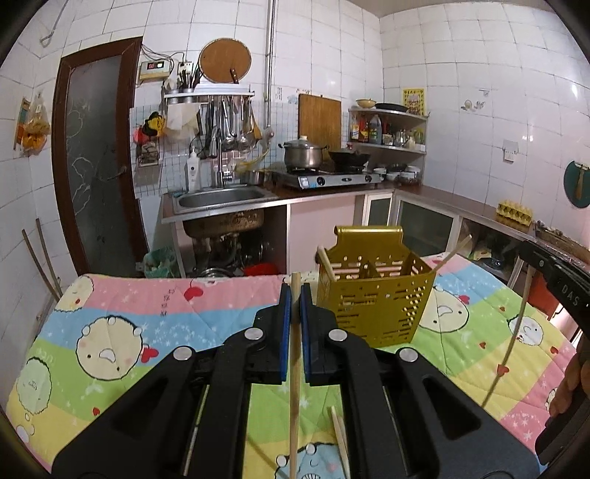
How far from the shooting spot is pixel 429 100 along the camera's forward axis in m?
1.561

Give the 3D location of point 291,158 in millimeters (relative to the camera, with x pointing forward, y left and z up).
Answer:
(1335, 22, 462)

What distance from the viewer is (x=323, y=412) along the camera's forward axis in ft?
0.670

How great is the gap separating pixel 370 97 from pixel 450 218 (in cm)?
145.6

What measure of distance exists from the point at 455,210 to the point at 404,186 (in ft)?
1.836

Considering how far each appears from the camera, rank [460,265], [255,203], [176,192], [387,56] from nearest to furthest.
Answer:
1. [460,265]
2. [255,203]
3. [176,192]
4. [387,56]

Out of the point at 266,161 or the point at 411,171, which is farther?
the point at 411,171

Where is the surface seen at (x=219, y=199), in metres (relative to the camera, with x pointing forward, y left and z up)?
(1.112, 0.381, 0.178)

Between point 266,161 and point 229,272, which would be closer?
point 229,272

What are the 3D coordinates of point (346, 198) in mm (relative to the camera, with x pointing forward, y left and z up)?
(1411, -325, 230)

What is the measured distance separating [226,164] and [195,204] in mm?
477

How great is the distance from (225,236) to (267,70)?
1231mm

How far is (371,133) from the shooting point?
1.822 m

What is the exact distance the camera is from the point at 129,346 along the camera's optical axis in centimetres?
25.4

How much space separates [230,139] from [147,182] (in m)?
0.602

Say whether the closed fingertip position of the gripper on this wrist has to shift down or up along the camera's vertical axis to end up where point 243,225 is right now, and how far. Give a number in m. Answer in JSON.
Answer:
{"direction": "up", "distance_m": 0.080}

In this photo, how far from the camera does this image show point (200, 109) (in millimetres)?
1171

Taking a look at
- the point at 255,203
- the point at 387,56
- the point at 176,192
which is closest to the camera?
the point at 255,203

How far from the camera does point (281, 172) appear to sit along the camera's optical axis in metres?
1.383

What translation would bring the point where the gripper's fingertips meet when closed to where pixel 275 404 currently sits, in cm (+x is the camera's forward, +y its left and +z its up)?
(8.5, 2.2, -16.6)

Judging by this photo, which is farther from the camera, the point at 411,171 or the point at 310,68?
the point at 411,171

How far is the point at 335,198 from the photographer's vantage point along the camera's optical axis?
4.467 ft

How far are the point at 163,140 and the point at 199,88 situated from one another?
399mm

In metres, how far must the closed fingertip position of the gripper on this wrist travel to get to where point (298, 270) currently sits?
1.288

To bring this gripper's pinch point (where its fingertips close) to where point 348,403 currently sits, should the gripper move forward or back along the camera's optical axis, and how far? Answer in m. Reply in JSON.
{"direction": "back", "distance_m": 0.083}

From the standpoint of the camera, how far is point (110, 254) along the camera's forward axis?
120.0 cm

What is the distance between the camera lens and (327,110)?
1686 mm
